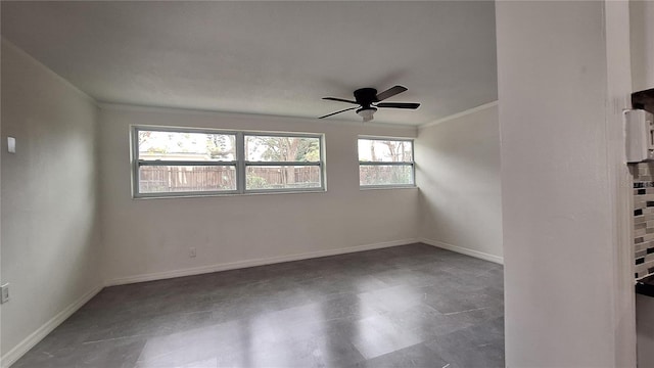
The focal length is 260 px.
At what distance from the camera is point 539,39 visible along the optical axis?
59 cm

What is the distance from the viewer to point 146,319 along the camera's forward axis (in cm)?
246

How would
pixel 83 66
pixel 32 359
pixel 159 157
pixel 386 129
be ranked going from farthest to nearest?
1. pixel 386 129
2. pixel 159 157
3. pixel 83 66
4. pixel 32 359

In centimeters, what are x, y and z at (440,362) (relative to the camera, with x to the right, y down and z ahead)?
(77, 121, 179)

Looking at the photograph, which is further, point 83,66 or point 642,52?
point 83,66

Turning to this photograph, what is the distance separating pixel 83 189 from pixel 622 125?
404cm

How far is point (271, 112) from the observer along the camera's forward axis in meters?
3.96

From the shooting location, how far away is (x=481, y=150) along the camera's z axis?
13.2 feet

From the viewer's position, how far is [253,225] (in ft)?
13.1

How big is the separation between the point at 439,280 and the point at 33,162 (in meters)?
4.18

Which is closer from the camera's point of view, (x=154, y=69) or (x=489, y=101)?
(x=154, y=69)

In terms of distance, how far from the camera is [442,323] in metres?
2.26

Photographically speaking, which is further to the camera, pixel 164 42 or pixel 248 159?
pixel 248 159

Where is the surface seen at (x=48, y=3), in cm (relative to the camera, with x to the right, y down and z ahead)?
(-164, -106, 155)

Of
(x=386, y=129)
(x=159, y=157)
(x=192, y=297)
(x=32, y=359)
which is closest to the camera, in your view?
(x=32, y=359)

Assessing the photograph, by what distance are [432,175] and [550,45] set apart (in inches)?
182

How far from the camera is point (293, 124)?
4254 mm

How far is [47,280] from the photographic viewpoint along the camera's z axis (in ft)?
7.50

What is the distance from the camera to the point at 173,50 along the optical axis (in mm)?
2113

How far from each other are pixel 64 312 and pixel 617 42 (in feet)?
12.8

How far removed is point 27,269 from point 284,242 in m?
2.71

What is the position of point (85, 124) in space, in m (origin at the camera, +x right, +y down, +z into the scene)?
(-2.71, -0.67, 2.97)

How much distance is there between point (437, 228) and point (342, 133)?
8.07 ft
